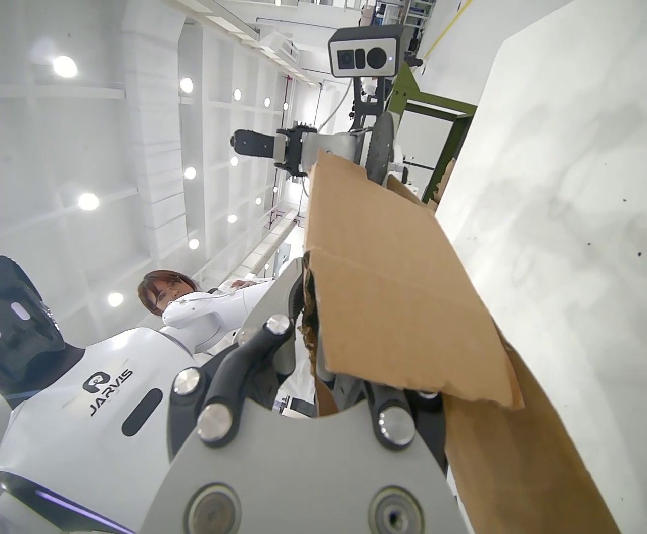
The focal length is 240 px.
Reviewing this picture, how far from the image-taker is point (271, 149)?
0.224 meters

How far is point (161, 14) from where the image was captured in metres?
3.016

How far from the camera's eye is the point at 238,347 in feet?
0.258

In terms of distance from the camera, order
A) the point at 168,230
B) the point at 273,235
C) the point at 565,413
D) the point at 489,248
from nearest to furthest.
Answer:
the point at 565,413
the point at 489,248
the point at 168,230
the point at 273,235

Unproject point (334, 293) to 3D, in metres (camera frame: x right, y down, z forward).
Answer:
(0.005, 0.012, 0.075)

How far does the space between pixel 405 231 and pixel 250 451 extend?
9.6 centimetres

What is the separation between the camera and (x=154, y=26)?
299.7cm

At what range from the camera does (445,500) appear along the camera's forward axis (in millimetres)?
46

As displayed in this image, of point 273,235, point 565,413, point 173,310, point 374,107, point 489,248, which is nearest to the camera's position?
point 565,413

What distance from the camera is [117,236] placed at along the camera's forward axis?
368.1cm

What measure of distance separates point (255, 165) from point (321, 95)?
228.9 centimetres

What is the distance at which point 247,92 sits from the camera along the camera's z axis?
4947 millimetres

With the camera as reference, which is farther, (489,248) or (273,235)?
(273,235)

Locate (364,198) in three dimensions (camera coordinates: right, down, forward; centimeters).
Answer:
(2.1, -2.7, 11.7)

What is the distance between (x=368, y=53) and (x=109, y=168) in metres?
4.517

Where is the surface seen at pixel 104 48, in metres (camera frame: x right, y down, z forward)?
(-2.751, -2.609, 2.746)

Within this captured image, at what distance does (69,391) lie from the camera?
0.299 meters

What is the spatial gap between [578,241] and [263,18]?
5.281m

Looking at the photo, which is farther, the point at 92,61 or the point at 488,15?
the point at 92,61

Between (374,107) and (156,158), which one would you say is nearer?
(374,107)

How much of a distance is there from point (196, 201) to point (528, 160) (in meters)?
5.110

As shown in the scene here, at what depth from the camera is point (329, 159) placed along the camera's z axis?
137 mm

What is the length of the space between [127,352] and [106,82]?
14.091 ft
